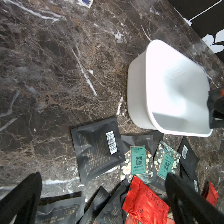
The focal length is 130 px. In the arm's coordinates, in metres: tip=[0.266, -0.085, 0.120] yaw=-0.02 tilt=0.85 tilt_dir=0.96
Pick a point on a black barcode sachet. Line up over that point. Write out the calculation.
Black barcode sachet: pixel (97, 149)
Spot straight below the gripper: (67, 160)
Error right in the image ~ 0.045 m
Error up in the image ~ 0.012 m
Image right, in the arm's axes = (cos(yaw), sin(yaw)) = (cos(-0.02), sin(-0.02)) = (1.000, -0.020)
Image up, in the arm's axes = (-sin(yaw), cos(yaw)) = (0.020, 1.000)
Move = error right * image right + error up * image up = 0.045 * (1.000, -0.020) + 0.012 * (0.020, 1.000) = (0.045, 0.011) m
Target = tip + move = (0.266, -0.085) + (0.045, 0.011) = (0.311, -0.074) m
Distance to move = sqrt(0.045**2 + 0.011**2) = 0.046 m
Lined up to begin with (within 0.02 m)? 0.046 >= 0.02, so no
